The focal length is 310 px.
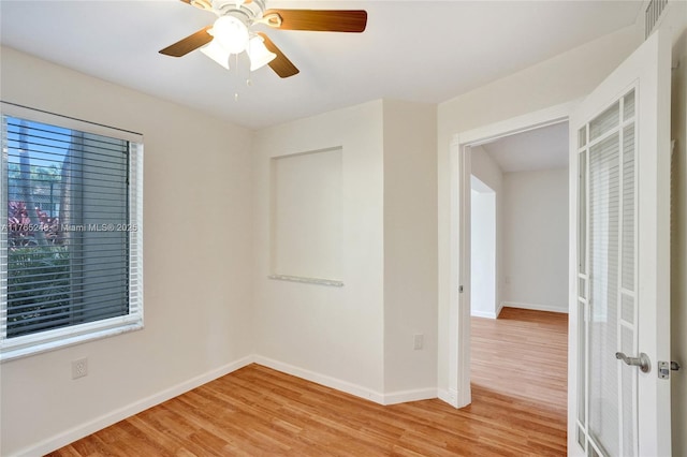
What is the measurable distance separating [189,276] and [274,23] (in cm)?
223

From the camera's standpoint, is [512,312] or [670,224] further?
[512,312]

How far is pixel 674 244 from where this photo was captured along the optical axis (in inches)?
46.0

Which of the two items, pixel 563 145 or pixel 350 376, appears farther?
pixel 563 145

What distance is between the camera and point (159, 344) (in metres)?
2.55

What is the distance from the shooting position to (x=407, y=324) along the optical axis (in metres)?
2.59

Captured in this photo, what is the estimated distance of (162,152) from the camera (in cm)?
258

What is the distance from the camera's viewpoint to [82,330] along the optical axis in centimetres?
216

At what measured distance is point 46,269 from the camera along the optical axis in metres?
2.00

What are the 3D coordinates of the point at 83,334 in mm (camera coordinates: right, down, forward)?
(-1786, 726, 2160)

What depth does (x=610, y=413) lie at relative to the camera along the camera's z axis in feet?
4.69

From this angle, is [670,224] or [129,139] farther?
[129,139]

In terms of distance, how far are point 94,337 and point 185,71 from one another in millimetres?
1914

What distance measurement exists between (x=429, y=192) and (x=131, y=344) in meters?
2.61

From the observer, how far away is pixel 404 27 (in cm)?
162

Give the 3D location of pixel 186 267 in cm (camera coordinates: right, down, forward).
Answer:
(-137, 34, 275)

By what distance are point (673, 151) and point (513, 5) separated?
36.2 inches

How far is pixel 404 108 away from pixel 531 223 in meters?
4.54

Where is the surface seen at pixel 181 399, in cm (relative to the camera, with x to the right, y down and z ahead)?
(-134, 142, 260)

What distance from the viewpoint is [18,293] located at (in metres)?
1.89

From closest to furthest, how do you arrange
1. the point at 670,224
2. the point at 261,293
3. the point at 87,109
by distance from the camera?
the point at 670,224
the point at 87,109
the point at 261,293

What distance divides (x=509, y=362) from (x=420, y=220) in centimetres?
207

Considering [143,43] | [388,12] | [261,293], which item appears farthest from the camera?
[261,293]
